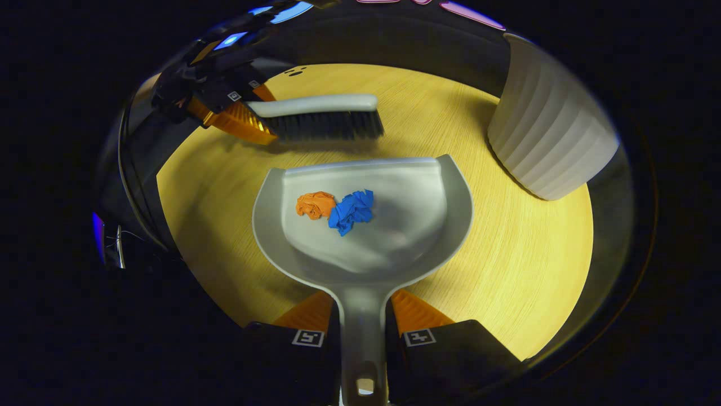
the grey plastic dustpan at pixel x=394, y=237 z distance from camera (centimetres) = 16
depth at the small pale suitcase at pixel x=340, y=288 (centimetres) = not in the image
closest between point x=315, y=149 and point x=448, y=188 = point x=448, y=188
